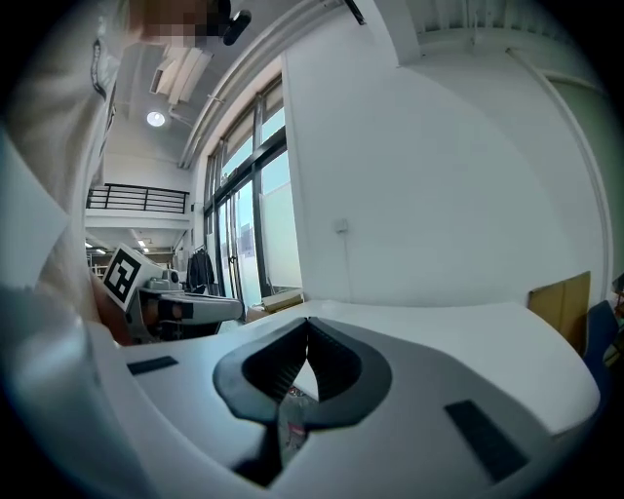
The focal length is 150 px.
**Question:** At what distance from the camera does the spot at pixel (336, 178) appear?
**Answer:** 914 millimetres

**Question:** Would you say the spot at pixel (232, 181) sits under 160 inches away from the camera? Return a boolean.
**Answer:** True

